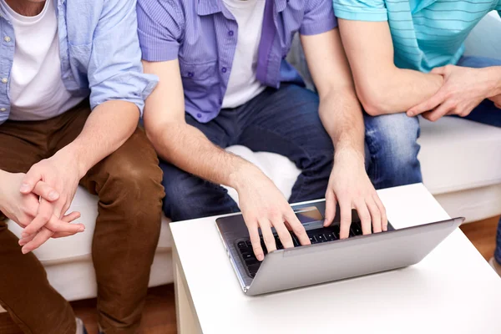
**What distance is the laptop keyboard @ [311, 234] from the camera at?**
5.8 ft.

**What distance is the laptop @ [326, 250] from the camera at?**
5.1 ft.

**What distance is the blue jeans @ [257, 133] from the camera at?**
7.2 ft.

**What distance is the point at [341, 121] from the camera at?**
6.8 ft.

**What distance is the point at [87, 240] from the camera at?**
6.5 ft.

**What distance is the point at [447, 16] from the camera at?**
6.9 ft.

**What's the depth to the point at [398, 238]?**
5.2 ft.

